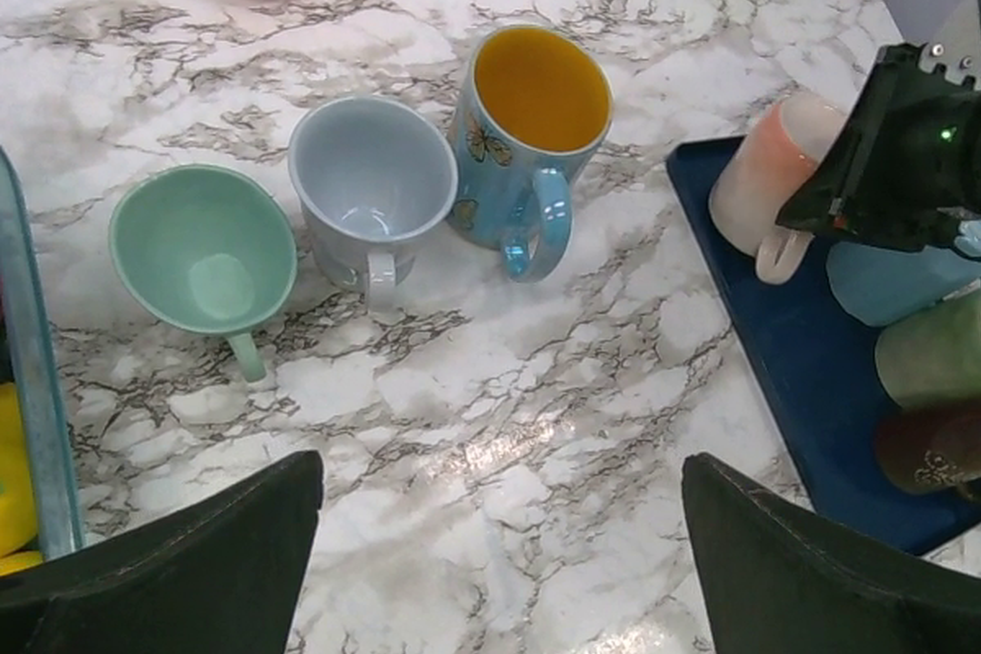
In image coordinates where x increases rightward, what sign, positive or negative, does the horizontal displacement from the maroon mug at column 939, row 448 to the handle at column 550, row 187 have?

negative

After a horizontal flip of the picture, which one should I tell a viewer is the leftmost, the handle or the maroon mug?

the maroon mug

